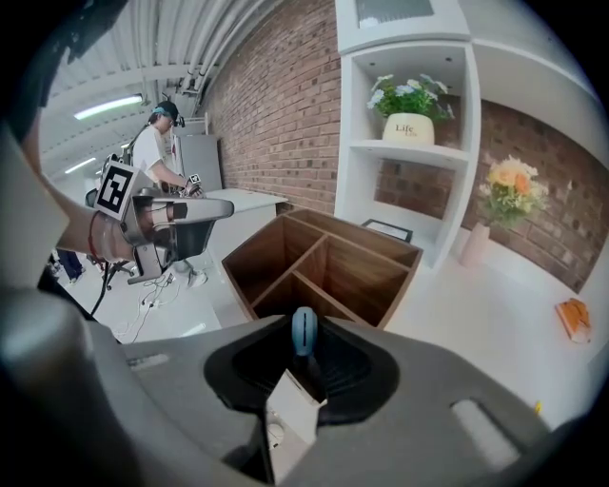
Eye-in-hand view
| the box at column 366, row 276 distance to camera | 14 cm. |
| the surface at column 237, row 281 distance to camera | 20 cm. |
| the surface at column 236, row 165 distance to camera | 143 cm. |
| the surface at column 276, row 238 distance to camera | 23 cm. |
